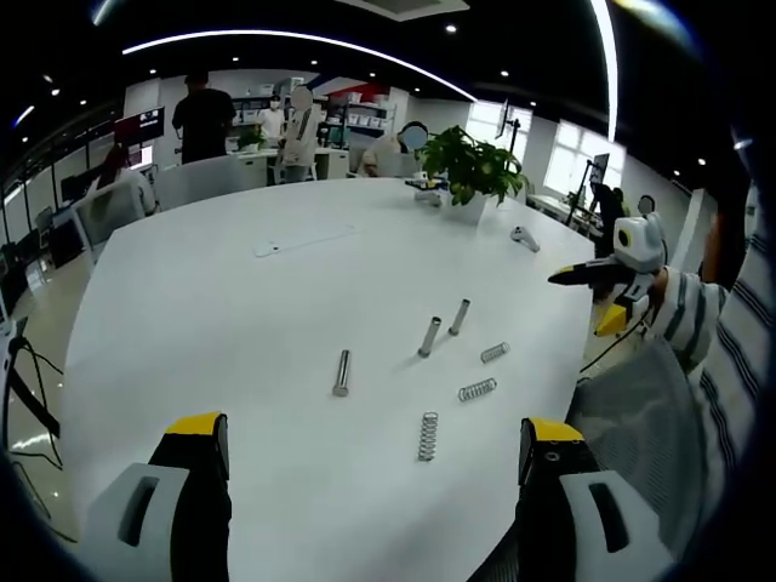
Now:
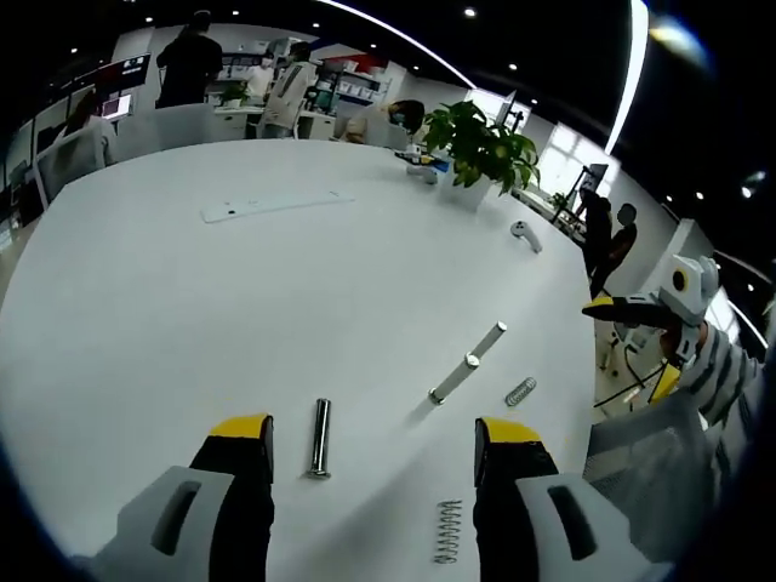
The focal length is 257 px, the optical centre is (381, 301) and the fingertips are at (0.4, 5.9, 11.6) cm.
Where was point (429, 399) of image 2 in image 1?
[418, 354]
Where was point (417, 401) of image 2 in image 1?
[410, 355]
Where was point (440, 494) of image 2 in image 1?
[423, 412]
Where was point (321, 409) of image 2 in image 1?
[345, 356]
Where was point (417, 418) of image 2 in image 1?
[409, 364]
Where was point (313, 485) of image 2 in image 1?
[338, 398]
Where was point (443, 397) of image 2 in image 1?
[428, 352]
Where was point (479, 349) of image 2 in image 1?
[456, 321]
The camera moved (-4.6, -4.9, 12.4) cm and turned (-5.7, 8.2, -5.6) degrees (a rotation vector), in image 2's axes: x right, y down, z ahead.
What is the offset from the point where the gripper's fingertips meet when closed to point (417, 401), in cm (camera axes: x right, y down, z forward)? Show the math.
Match in image 1: (410, 355)
Lens distortion: too large to triangulate
Depth by eye ≈ 20.7 cm
Right of the camera ≈ 3.1 cm
Down from the camera ≈ 8.6 cm
Offset = (right, down, depth) - fingertips = (3.1, 8.6, 20.7) - (0.4, 5.9, 11.6) = (2.7, 2.7, 9.1) cm
If I closed now, would that point be between the fingertips? no
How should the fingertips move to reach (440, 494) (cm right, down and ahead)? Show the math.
Match in image 1: (423, 412)
Lens distortion: too large to triangulate
Depth by eye ≈ 14.9 cm
Right of the camera ≈ 4.4 cm
Down from the camera ≈ 14.4 cm
Offset = (right, down, depth) - fingertips = (4.4, 14.4, 14.9) - (0.4, 5.9, 11.6) = (4.0, 8.5, 3.3) cm
If I closed now, would that point be between the fingertips? no
